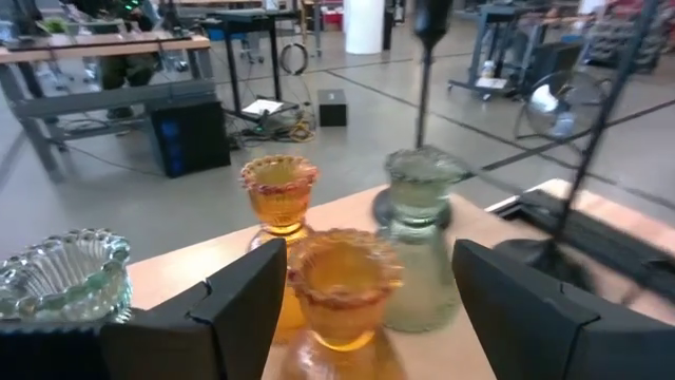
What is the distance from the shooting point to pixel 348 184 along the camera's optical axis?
7.695ft

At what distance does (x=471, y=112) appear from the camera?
355.5cm

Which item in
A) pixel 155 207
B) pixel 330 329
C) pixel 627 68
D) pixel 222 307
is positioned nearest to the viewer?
pixel 222 307

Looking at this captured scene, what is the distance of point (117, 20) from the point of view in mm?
2378

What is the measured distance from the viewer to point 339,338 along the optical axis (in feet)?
0.403

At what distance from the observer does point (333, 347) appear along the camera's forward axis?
13.1 cm

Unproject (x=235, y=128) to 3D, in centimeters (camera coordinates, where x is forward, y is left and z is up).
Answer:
(313.6, 96.2, 60.0)

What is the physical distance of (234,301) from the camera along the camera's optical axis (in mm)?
67

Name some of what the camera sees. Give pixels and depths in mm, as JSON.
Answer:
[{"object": "amber holders", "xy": [340, 284], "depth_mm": 123}, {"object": "green holders", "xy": [419, 248], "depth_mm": 189}]

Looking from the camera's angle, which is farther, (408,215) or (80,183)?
(80,183)

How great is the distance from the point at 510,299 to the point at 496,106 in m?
4.145

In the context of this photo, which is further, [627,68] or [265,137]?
[265,137]

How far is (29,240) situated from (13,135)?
5.836 feet

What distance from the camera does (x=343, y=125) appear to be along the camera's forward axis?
128.77 inches

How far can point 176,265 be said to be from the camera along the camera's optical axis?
0.797 ft

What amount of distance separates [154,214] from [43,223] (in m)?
0.620

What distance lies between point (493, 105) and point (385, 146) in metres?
1.687

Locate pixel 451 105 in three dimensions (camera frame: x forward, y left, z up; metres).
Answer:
(3.745, -1.226, 0.973)
